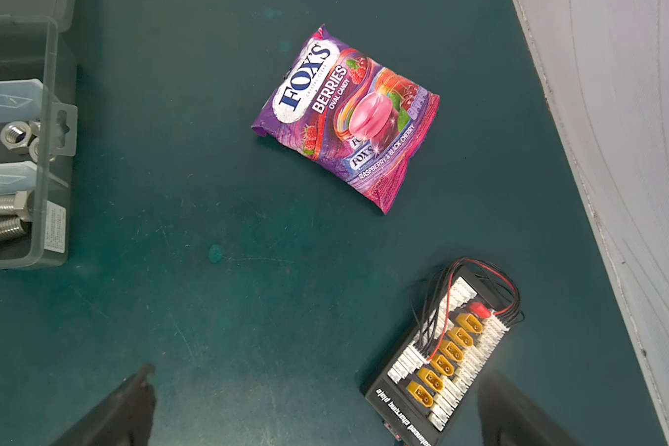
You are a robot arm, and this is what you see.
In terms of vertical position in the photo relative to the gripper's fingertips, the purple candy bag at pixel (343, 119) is further up.
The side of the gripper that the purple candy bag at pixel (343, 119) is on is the right.
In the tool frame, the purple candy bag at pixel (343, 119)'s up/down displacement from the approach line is 1.1cm up.
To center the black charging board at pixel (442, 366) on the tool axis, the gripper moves 10.6cm to the right and 14.9cm down.
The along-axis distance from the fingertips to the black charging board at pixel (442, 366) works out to 12.5cm.
